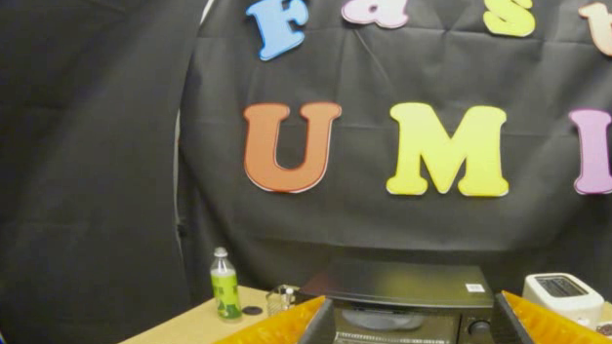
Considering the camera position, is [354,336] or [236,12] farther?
[236,12]

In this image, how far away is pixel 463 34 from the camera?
802 mm

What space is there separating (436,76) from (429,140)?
231mm

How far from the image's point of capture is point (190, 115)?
39.96 inches

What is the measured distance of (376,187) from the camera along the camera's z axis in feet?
2.746

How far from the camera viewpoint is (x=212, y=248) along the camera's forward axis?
3.252 ft

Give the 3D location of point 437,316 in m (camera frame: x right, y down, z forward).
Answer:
(0.180, 0.254, 0.396)

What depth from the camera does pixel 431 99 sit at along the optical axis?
2.707 feet

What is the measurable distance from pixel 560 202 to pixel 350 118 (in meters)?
0.667

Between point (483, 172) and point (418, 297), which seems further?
point (483, 172)

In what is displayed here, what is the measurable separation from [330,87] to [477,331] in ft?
2.711

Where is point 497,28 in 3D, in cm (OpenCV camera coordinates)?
(56.1, -54.3, 76.1)

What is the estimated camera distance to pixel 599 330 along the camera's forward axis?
0.359 meters

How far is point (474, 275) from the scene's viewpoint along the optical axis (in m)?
0.504

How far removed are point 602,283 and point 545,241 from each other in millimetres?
299

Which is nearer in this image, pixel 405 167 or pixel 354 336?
pixel 354 336

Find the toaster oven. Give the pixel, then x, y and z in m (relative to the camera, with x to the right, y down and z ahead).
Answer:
[406, 326], at (0.135, 0.278, 0.413)

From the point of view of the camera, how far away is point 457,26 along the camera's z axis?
2.655 ft
